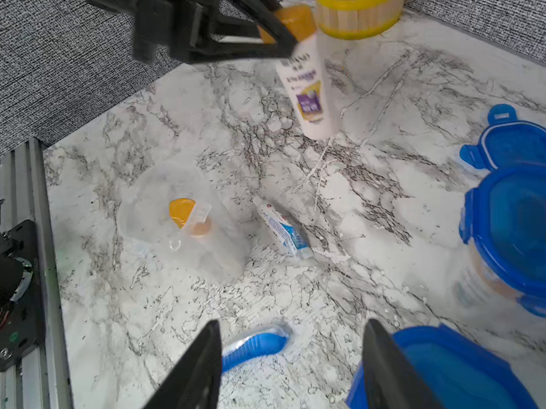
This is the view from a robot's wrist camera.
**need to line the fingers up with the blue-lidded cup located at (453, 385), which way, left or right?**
I'd say right.

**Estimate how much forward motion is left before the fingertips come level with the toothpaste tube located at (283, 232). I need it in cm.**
Estimated 22.9 cm.

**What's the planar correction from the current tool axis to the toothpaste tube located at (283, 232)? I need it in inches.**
Move the gripper 0.6 in to the left and 5.4 in down.

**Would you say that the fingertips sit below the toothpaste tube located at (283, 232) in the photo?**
Yes.

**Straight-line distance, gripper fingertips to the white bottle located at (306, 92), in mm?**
Estimated at 179 mm.

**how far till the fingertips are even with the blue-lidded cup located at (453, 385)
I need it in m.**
The blue-lidded cup located at (453, 385): 0.026 m.

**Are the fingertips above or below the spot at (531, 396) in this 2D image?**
In the 2D image, the fingertips are above the spot at (531, 396).

